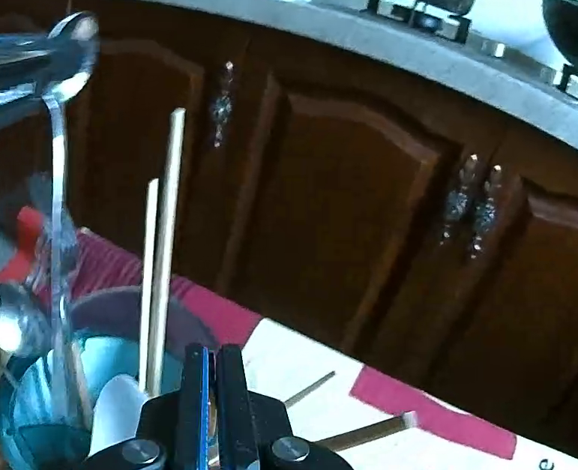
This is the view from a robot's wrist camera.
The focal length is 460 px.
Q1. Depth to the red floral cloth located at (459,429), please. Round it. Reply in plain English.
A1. Its depth is about 13 inches.

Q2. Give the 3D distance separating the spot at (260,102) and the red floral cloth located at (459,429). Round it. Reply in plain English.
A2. Straight line: 22 inches.

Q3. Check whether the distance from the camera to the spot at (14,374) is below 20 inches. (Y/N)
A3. Y

